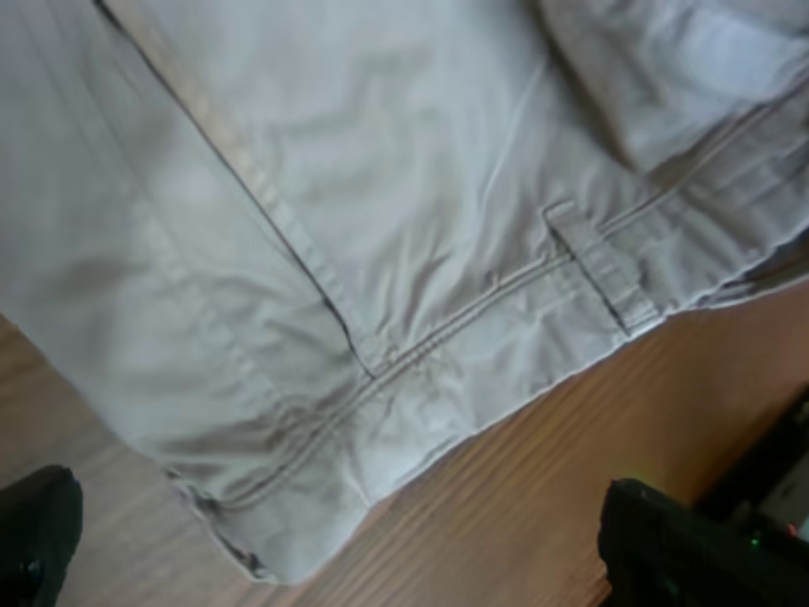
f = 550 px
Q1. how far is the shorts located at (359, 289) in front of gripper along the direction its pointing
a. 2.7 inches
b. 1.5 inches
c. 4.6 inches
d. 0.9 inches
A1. c

